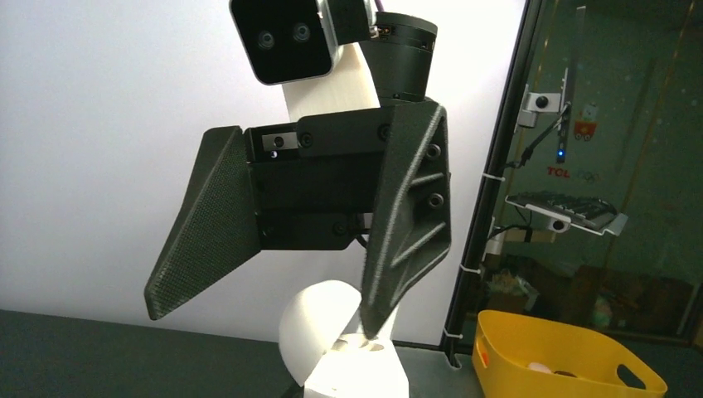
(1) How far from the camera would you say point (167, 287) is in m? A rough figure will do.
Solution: 0.13
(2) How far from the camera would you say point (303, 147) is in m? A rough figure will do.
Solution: 0.18
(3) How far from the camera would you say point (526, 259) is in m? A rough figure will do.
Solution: 2.93
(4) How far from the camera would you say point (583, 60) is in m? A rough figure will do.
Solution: 2.51
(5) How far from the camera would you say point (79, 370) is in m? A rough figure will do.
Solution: 0.59
